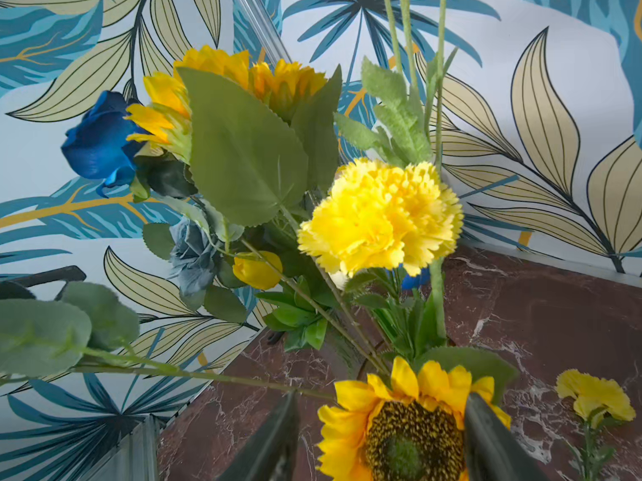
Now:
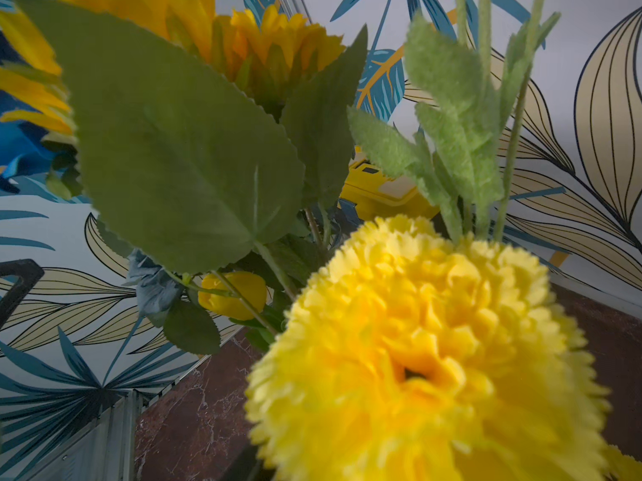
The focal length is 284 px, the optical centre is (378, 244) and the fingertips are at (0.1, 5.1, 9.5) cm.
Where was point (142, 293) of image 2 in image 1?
[184, 279]
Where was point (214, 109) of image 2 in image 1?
[255, 120]
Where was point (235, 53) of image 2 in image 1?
[257, 89]
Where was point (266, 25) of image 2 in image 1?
[277, 70]
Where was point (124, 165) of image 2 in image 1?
[210, 153]
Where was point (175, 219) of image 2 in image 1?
[234, 188]
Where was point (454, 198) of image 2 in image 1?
[403, 160]
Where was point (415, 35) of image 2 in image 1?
[365, 67]
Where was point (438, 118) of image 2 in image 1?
[386, 112]
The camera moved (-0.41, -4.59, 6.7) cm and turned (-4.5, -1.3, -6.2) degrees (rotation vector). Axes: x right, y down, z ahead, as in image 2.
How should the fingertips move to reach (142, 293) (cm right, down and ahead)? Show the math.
In image 1: (184, 279)
Lens distortion: small
With the camera's turn undone = (184, 279) rotated by (4.5, 1.3, 6.2) degrees = (193, 236)
Parallax in y = 236 - 293 = -57 px
Pixels from centre = 236 - 244 = -8 px
Depth = (focal length · move down - pixels from centre · move ahead) / parallax = (284 · (-4.59) - (-8) · 6.7) / (-57) = (-1303.56 - (-53.6)) / (-57) = -1249.96 / (-57) = 21.9 cm
Right of the camera ≈ -18.2 cm
Down from the camera ≈ 3.6 cm
Offset = (right, down, depth) - fingertips = (-18.2, 3.6, 21.9) - (0.1, 5.1, 9.5) = (-18.3, -1.5, 12.4) cm
Between the fingers? no
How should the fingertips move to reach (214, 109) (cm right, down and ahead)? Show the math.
In image 1: (255, 120)
Lens distortion: small
With the camera's turn undone = (255, 120) rotated by (4.5, 1.3, 6.2) degrees = (274, 81)
Parallax in x = 274 - 214 = 60 px
Pixels from centre = 274 - 378 = -104 px
Depth = (focal length · move right - pixels from centre · move ahead) / parallax = (284 · (-0.41) - (-104) · 6.7) / 60 = (-116.44 - (-696.8)) / 60 = 580.36 / 60 = 9.7 cm
Right of the camera ≈ -5.6 cm
Down from the camera ≈ -4.3 cm
Offset = (right, down, depth) - fingertips = (-5.6, -4.3, 9.7) - (0.1, 5.1, 9.5) = (-5.7, -9.4, 0.2) cm
Between the fingers? no
